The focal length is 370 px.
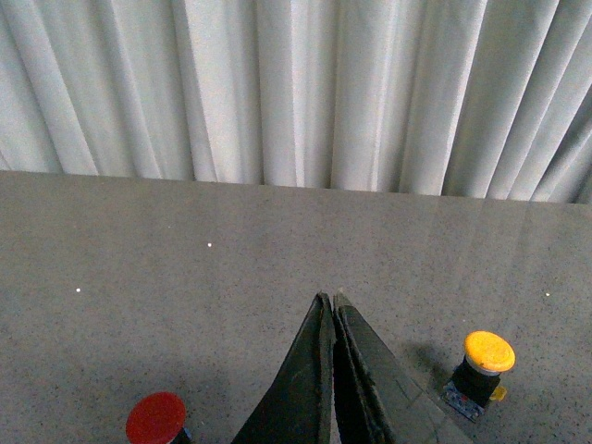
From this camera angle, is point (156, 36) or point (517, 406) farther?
point (156, 36)

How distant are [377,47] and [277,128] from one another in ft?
0.667

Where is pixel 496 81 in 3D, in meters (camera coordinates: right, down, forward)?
(0.311, -0.226, 0.568)

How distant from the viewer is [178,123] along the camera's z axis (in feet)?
2.191

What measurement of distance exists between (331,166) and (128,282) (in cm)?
41.7

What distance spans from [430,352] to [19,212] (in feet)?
2.200

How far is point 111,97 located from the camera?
25.64 inches

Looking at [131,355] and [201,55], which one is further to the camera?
[201,55]

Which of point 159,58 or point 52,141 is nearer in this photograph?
point 159,58

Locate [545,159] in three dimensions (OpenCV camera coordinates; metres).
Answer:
(0.434, -0.118, 0.635)

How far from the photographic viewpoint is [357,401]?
7.0 centimetres

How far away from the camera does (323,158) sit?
0.703m

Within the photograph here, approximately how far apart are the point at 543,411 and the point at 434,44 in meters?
0.493

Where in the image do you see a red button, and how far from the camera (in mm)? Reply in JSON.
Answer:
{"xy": [155, 418], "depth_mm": 231}

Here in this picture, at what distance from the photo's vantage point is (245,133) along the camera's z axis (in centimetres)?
68.0

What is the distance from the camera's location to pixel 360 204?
0.662m

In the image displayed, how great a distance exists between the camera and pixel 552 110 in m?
0.586

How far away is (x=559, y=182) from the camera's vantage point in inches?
26.77

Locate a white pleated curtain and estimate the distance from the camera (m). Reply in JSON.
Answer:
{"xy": [296, 92], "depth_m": 0.604}
